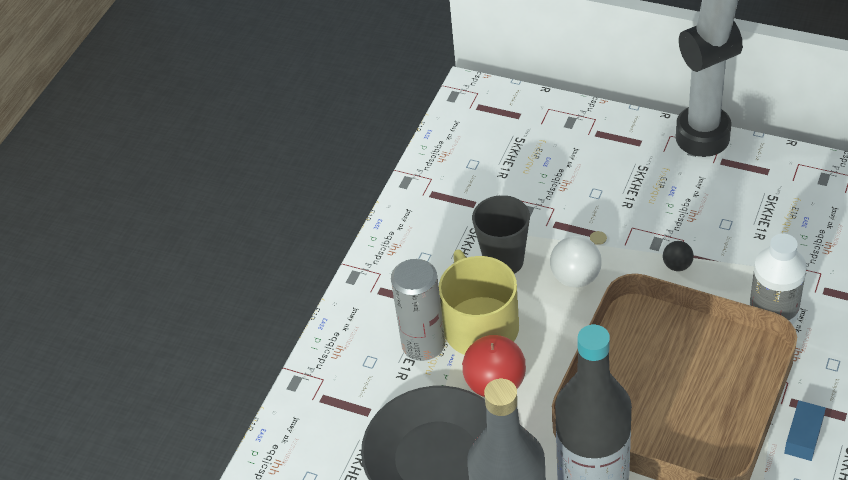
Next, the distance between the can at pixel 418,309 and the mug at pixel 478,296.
Roughly 0.15 meters.
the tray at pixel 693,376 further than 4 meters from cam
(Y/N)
N
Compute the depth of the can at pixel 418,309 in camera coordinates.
I'd estimate 1.68 meters.
